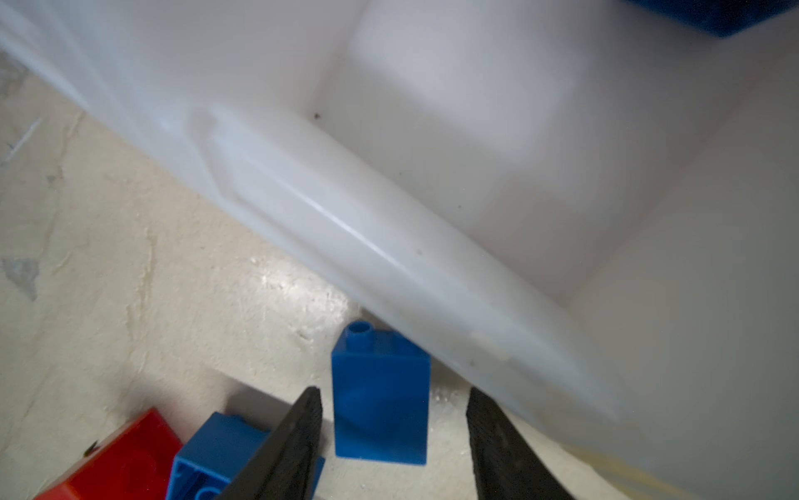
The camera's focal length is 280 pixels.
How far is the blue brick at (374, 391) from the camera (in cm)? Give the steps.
Real span ~ 3.1 cm
Opposite edges: (333, 390), (429, 394)
Span in the image = sqrt((429 - 333)**2 + (394 - 390)**2) = 96 px
Depth = focal length * real span / span in the image = 280 * 3.1 / 96 = 9.0 cm
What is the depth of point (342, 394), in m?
0.092
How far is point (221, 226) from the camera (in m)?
0.100
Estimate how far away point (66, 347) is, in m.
0.118
